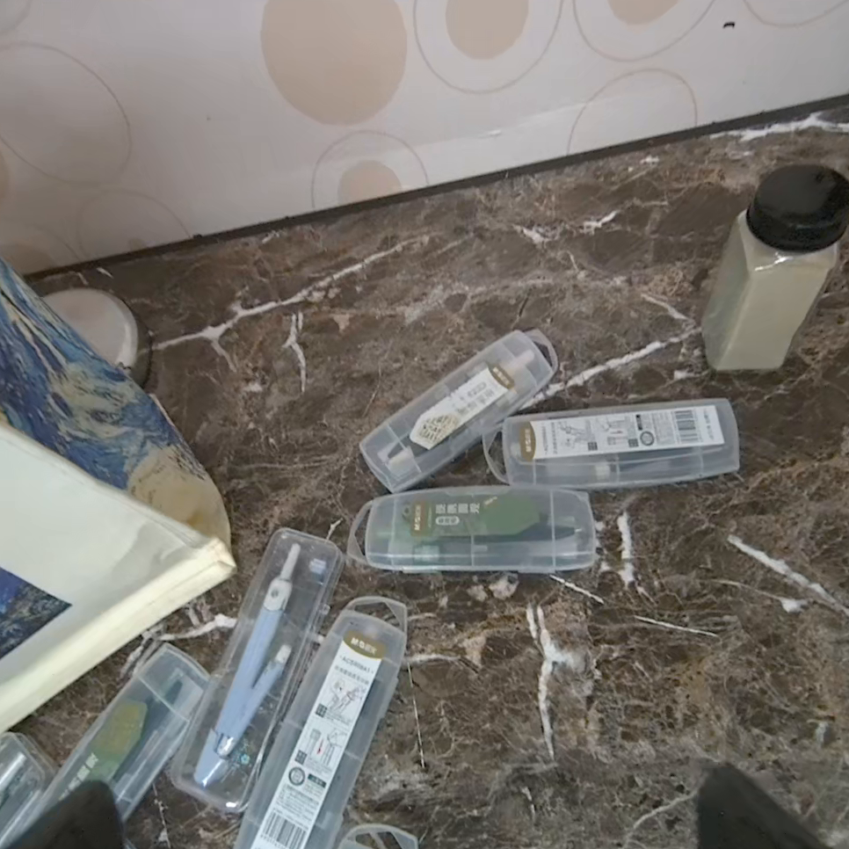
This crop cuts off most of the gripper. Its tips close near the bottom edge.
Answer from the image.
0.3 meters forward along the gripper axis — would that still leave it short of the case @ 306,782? No
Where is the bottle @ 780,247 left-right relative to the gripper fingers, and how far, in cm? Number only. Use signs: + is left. -17.6
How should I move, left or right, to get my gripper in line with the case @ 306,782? left
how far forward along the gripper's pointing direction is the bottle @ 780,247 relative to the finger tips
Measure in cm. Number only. 23.4
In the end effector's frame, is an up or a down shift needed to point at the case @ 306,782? down
